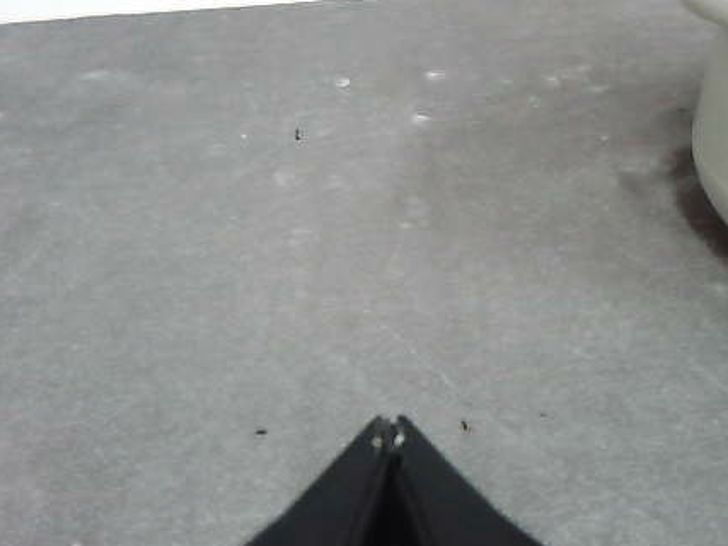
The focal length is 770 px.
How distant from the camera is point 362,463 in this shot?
10.9 cm

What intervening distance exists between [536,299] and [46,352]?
207 millimetres

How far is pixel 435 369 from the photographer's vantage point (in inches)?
11.81

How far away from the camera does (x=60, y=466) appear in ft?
0.900

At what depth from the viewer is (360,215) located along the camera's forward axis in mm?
399

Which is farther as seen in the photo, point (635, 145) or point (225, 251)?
point (635, 145)

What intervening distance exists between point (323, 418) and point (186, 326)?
84 mm

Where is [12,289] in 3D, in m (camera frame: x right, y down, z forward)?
(-0.163, 0.008, 0.366)

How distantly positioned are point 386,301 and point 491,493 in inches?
4.38

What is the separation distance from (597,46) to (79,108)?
0.373 m

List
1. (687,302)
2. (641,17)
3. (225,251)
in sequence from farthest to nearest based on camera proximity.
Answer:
(641,17), (225,251), (687,302)

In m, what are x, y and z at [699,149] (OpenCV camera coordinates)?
(0.152, -0.056, 0.348)

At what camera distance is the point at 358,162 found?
1.472 feet

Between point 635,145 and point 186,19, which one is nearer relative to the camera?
point 635,145

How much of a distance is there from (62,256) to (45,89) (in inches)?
9.60

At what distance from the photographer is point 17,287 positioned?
0.367 meters

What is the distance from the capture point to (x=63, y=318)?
0.344 metres

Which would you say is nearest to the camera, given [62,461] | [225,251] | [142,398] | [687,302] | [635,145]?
[62,461]

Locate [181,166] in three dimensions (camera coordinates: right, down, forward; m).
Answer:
(-0.107, -0.062, 0.460)

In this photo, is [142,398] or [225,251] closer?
[142,398]

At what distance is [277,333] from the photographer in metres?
0.326

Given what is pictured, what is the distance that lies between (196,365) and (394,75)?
31.2 cm

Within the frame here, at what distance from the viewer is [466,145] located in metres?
0.456
